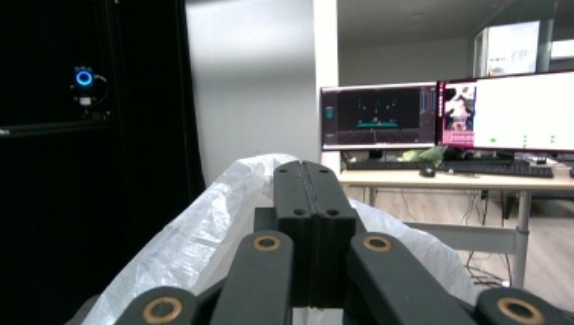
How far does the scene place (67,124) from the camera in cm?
126.6

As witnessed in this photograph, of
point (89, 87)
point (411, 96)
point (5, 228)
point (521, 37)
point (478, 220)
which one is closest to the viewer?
point (5, 228)

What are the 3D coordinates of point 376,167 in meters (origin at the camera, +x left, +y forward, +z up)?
(-0.463, 1.750, -0.025)

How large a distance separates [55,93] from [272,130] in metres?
1.049

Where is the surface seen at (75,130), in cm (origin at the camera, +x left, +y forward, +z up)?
(85.2, 129.3, 12.9)

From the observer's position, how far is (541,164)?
154.5cm

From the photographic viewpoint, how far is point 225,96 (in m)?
1.929

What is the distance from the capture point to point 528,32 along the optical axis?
4.596 meters

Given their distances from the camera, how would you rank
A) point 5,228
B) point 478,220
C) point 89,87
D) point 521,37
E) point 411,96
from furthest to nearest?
point 521,37 → point 478,220 → point 411,96 → point 89,87 → point 5,228

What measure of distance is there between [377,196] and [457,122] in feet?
6.872

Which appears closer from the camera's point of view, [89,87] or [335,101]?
[89,87]

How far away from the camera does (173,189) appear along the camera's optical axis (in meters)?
1.624

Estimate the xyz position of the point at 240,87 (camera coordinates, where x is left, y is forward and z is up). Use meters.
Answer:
(0.268, 1.897, 0.427)

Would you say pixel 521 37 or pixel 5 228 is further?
pixel 521 37

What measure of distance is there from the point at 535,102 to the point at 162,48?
5.626 feet

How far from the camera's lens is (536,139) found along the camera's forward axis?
1567 millimetres

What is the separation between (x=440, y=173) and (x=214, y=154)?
1245 mm

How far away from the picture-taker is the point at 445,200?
3.496 meters

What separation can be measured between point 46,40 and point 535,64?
18.076ft

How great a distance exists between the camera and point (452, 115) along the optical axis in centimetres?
175.1

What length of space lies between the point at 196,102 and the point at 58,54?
0.778 meters

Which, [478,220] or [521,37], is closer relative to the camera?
[478,220]

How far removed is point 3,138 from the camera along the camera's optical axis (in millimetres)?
1048
